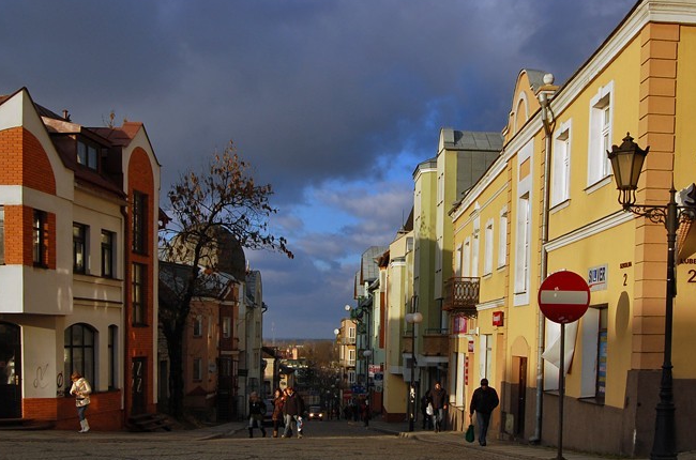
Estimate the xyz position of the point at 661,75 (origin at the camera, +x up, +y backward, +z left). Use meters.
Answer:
(2.28, -13.36, -4.62)

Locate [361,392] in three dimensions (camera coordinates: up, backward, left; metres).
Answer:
(-12.88, -72.75, -1.07)

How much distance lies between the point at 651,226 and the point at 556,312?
2.08m

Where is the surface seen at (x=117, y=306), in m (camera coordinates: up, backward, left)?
(-2.43, -29.17, 7.32)

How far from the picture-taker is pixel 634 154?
1163 centimetres

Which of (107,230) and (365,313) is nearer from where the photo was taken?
(107,230)

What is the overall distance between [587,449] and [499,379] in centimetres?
968

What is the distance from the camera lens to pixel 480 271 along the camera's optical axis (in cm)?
2942

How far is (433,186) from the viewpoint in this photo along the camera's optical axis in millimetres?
45589

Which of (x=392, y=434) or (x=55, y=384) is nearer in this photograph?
(x=55, y=384)

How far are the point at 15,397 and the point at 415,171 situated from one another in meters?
28.0

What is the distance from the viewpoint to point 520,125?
77.0 ft

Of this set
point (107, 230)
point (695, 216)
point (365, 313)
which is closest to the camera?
point (695, 216)

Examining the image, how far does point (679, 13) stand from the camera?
43.7 feet

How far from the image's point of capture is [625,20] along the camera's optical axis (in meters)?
14.1

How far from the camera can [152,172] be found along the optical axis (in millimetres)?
32579

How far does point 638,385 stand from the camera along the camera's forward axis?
1326cm

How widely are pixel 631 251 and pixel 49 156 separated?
15.4 meters

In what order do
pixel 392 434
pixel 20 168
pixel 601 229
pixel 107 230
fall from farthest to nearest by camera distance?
pixel 392 434
pixel 107 230
pixel 20 168
pixel 601 229

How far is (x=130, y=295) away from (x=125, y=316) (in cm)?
68

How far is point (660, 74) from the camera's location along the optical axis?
1335cm

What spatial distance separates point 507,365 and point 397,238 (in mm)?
33360

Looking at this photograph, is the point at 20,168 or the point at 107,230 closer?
the point at 20,168
